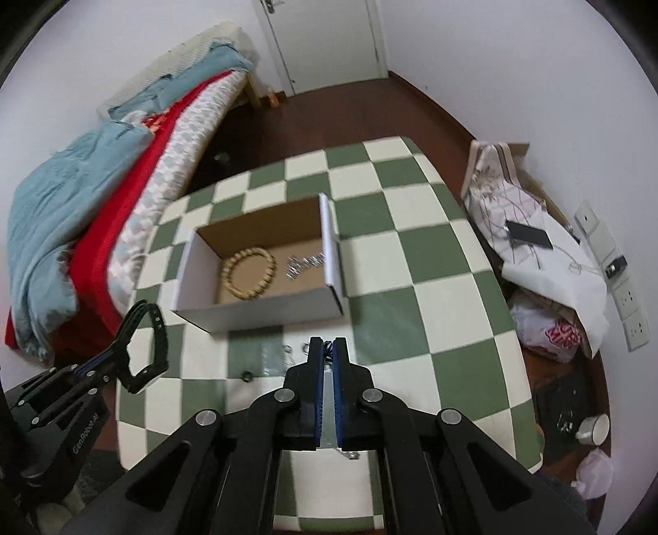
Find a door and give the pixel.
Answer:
(325, 41)

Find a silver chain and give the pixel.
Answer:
(350, 454)

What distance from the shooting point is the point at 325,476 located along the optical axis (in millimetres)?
194

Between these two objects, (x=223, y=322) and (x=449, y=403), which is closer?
(x=449, y=403)

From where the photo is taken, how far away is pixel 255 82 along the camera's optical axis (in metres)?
1.64

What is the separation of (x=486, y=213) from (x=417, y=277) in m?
0.49

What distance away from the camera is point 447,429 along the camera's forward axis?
0.05 metres

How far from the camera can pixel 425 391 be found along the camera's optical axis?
0.22 m

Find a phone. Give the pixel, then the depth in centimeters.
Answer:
(529,235), 51.6 centimeters

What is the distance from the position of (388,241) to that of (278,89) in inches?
87.78

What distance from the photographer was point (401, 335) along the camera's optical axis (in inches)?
9.93

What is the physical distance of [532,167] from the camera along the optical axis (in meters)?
0.59

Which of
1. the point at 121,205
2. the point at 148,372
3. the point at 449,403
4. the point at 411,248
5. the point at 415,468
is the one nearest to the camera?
the point at 415,468

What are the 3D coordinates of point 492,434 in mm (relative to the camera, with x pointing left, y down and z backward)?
(-164, 153, -177)

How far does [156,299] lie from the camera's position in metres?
0.35

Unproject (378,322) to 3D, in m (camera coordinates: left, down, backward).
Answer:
(-0.054, 0.045, -0.265)

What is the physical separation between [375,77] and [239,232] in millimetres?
2318

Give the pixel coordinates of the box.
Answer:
(263, 311)

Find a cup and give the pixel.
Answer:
[594,428]

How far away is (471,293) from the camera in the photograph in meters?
0.26

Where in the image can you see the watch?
(154, 350)

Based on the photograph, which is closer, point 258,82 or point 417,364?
point 417,364

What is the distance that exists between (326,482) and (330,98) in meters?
2.15
